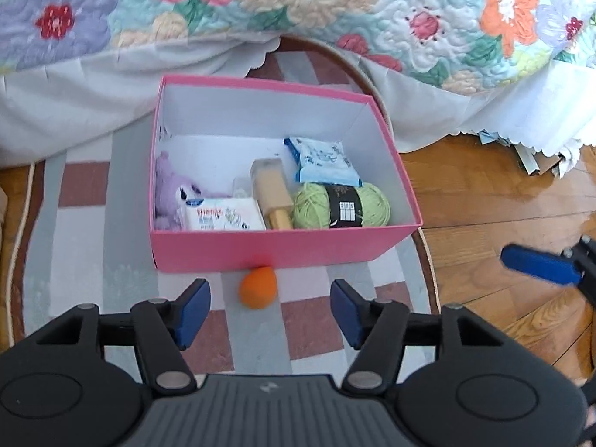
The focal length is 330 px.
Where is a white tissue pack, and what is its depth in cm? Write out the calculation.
Pixel: (224, 214)
Edges: (179, 214), (261, 214)
Size in pixels = 261 - 179 = 82 px
Actual size ≈ 8.9 cm
Distance from the camera = focal length · actual size / size in pixels = 330 · 8.9 / 82 = 35.8 cm
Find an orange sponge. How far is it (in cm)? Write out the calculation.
Pixel: (258, 287)
Edges: (258, 267), (258, 309)
Size in pixels = 309 - 267 = 42 px
Actual size ≈ 4.6 cm
Distance from the camera = focal length · actual size / size in pixels = 330 · 4.6 / 42 = 36.1 cm
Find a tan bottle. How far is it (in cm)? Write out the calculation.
Pixel: (272, 193)
Edges: (255, 200), (288, 190)
Size in pixels = √((288 - 255)² + (200 - 190)²) = 34 px
Actual size ≈ 3.8 cm
Distance from the camera = focal length · actual size / size in pixels = 330 · 3.8 / 34 = 36.9 cm
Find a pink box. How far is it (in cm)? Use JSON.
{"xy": [286, 245], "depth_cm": 32.3}
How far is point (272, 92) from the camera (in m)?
0.404
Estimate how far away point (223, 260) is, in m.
0.338
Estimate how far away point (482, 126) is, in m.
0.620
